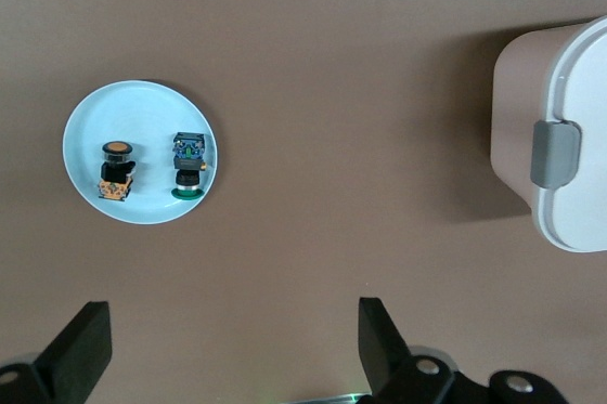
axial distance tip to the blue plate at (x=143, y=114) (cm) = 35.1
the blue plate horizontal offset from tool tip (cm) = left: 13.5
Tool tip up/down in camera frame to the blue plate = up
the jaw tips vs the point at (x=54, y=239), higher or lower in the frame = lower
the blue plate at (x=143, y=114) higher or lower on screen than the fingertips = higher
